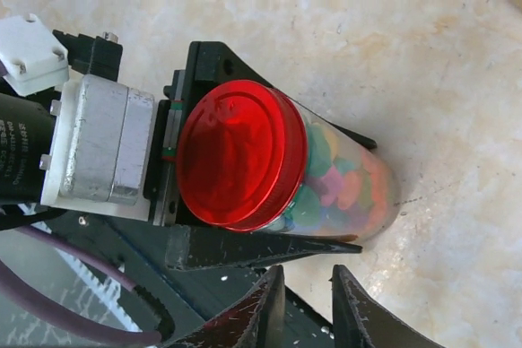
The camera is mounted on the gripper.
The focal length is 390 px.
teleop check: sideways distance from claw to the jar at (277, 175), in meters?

left 0.011 meters

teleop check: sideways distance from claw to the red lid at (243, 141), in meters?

left 0.026 meters

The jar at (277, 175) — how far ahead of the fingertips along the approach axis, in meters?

0.026 meters

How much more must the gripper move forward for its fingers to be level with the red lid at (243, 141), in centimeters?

4.3 centimeters

